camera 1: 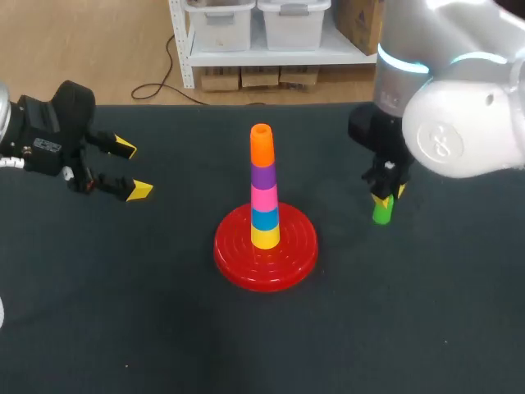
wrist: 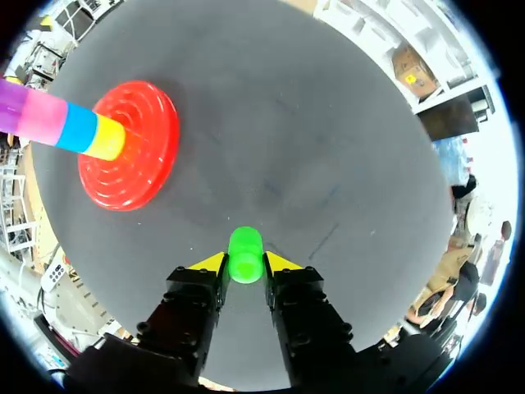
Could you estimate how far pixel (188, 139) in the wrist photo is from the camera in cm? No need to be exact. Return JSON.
{"estimate_cm": 18}
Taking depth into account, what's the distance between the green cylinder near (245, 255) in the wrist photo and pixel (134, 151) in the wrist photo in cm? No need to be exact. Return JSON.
{"estimate_cm": 16}
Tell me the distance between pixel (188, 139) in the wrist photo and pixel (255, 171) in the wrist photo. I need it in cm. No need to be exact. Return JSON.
{"estimate_cm": 8}
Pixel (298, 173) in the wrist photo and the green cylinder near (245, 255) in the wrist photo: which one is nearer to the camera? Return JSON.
{"estimate": "green cylinder near (245, 255) in the wrist photo"}
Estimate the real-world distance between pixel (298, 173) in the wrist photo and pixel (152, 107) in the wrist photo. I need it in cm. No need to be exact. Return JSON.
{"estimate_cm": 18}
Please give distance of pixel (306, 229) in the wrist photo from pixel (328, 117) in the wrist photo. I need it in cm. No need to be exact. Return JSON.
{"estimate_cm": 14}
